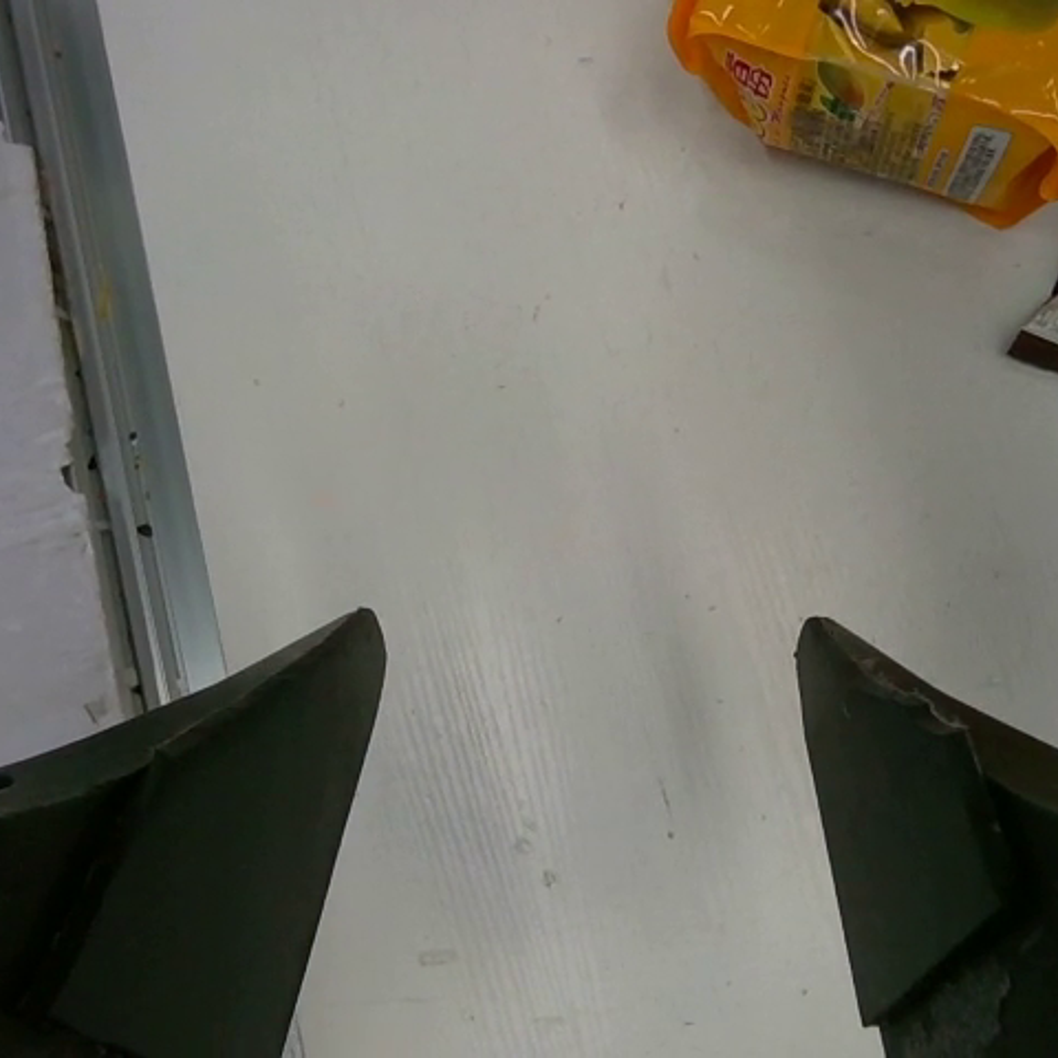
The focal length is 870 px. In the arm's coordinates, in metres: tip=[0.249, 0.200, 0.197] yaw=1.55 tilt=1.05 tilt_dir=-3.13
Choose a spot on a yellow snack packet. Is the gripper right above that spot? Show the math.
Yellow snack packet: at (968, 100)
Spot straight below the gripper: (633, 662)
Gap right in the picture ≈ 0.109 m
Gap up in the picture ≈ 0.177 m
Picture right, in the arm's axes = (cos(yaw), sin(yaw)) = (cos(1.55), sin(1.55)) = (0.021, 1.000)
Picture up, in the arm's axes = (-sin(yaw), cos(yaw)) = (-1.000, 0.021)
Move = gap right × picture right + gap up × picture up = 0.109 × (0.021, 1.000) + 0.177 × (-1.000, 0.021) = (-0.175, 0.113) m
Goal = tip + move = (0.249, 0.200) + (-0.175, 0.113) = (0.074, 0.313) m
Length of the move = √((-0.175)² + 0.113²) = 0.208 m
Lined up (within 0.02 m)? 0.208 ≥ 0.02, so no
